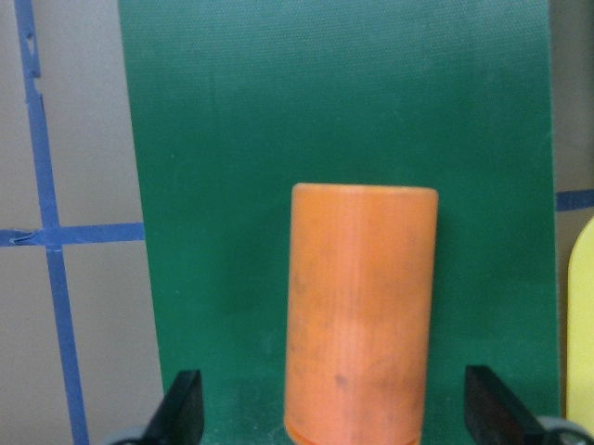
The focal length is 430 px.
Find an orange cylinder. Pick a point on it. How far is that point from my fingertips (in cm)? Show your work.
Where the fingertips would meet: at (330, 377), depth ≈ 16.0 cm
Orange cylinder: at (362, 238), depth ≈ 12.4 cm
Forward = object depth − fingertip depth = 12.4 − 16.0 = -3.6 cm
Right of the fingertips ≈ 0.6 cm
Down from the fingertips ≈ -5.3 cm
Distance = √(forward² + right² + down²) = √((-3.6)² + 0.6² + (-5.3)²) = 6.4 cm
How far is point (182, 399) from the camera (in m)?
0.125
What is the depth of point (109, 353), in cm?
24.7
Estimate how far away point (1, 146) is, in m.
0.241
